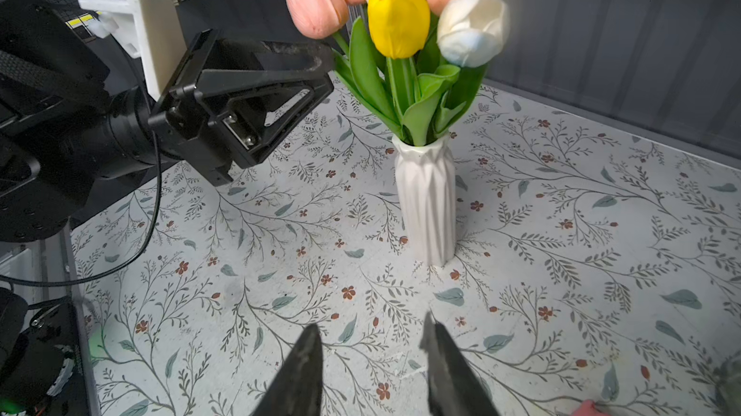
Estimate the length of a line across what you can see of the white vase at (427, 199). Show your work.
Real span ~ 5.6 cm
Edge pixels: (399, 202), (455, 198)
Span in the image = sqrt((455 - 399)**2 + (202 - 198)**2) = 56 px
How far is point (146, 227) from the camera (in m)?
0.531
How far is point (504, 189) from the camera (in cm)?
44.7
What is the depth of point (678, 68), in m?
0.410
